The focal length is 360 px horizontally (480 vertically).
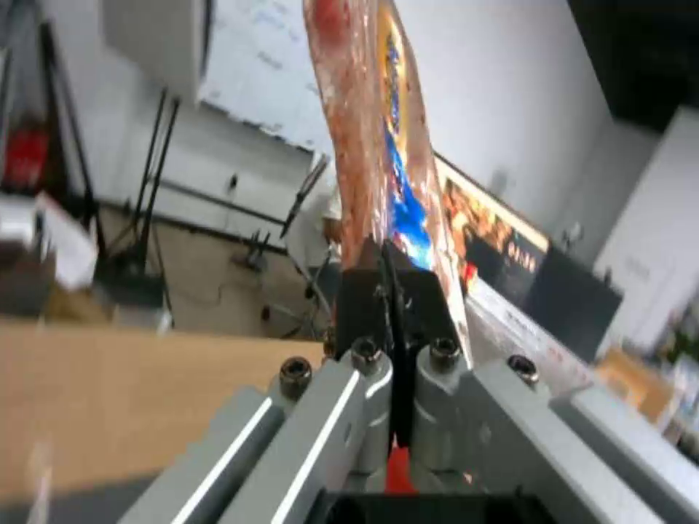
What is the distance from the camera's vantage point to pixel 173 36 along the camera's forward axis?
133.5 centimetres

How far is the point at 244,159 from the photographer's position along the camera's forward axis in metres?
3.00

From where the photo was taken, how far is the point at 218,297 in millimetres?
2501

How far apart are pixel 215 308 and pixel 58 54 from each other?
1421 mm

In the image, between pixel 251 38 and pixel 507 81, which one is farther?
pixel 507 81

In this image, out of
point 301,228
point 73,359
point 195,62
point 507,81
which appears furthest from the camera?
point 507,81

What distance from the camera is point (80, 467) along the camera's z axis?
1.341 feet

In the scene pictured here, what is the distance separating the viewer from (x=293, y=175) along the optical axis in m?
3.33

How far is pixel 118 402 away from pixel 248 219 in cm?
279.9

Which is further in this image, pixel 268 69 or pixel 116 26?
pixel 268 69

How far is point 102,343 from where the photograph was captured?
1.823ft

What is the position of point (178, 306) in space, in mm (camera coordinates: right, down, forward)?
(-1058, 201, 2186)

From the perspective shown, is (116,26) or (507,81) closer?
(116,26)

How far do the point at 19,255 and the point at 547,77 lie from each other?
5.16 meters

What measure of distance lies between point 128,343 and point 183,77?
1.09 metres

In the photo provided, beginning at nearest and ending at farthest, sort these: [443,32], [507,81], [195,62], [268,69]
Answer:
[195,62]
[268,69]
[443,32]
[507,81]

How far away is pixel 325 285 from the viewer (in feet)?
6.80

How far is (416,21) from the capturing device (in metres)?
3.25

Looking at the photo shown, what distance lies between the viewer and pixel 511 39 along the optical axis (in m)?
3.89

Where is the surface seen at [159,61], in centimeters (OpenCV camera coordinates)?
(-77.6, -61.8, 143.2)

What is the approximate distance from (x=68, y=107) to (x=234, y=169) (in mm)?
1146

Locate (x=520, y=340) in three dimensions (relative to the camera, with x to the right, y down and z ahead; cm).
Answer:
(24.6, 8.4, 50.3)

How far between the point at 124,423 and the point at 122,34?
146.3 cm
